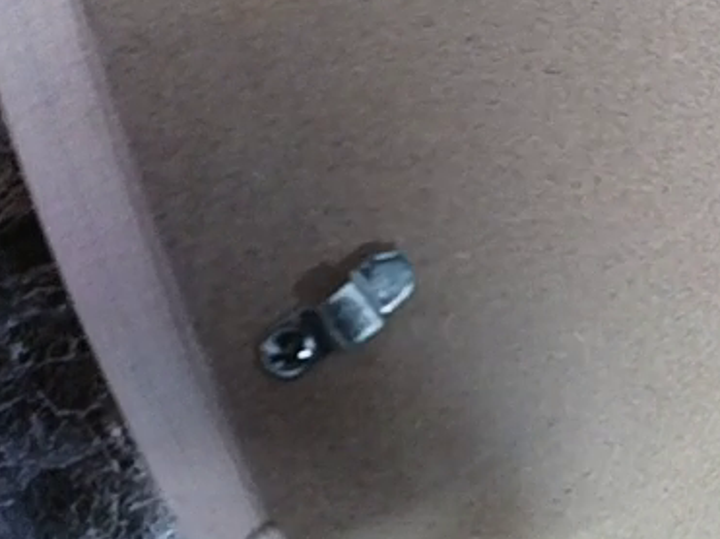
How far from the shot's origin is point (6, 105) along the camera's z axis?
9.0cm

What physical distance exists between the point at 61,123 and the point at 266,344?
0.148ft

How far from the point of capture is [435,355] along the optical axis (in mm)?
106

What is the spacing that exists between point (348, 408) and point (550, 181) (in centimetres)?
4.9

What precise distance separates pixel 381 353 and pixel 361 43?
0.156 feet

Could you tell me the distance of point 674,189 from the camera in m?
0.111

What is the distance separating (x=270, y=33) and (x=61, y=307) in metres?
0.053

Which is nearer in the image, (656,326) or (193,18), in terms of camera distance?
(193,18)

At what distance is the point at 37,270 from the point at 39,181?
0.015m

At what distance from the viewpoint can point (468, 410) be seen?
10.9 cm

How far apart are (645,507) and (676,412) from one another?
2.2cm

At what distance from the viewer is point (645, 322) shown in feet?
0.375

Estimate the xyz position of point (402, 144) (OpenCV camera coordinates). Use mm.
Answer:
(6, -19, 99)

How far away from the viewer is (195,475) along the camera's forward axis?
0.102m

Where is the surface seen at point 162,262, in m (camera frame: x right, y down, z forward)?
(-0.029, -0.001, 0.095)

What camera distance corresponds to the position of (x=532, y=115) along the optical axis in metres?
0.102

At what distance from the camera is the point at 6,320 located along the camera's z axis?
0.098 metres

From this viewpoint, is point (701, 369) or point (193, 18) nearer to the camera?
point (193, 18)

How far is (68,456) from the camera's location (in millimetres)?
105

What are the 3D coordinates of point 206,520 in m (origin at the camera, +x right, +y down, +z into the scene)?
(-0.026, 0.042, 0.105)
